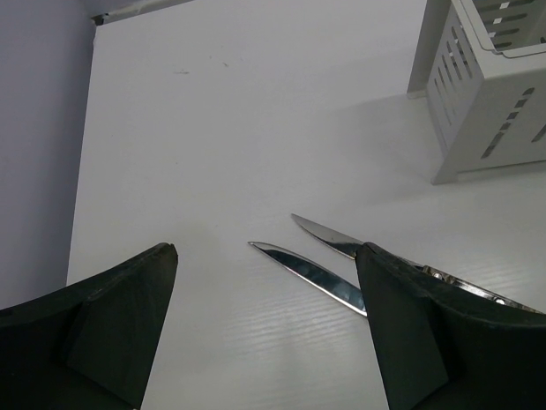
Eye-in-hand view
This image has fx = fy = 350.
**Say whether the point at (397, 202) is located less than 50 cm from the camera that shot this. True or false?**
True

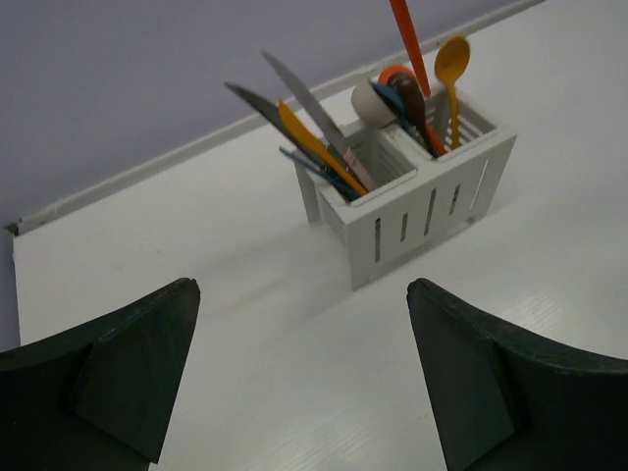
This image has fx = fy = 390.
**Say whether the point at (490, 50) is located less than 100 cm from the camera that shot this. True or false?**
True

